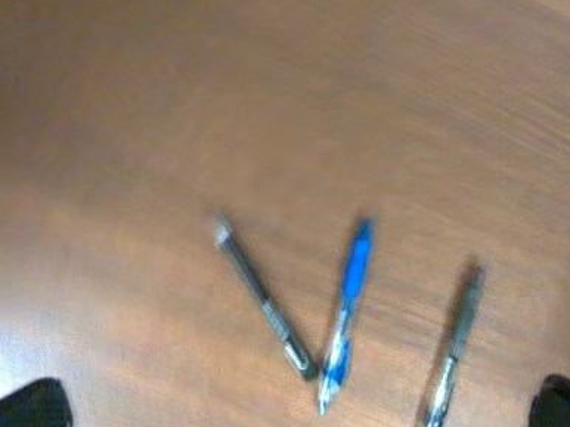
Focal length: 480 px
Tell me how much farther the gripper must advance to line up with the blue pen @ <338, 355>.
204 mm in the pointing direction.
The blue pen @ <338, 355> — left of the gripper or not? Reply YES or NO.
NO
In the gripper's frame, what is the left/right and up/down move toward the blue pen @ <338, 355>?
The gripper should go 22 mm to the right and 161 mm down.
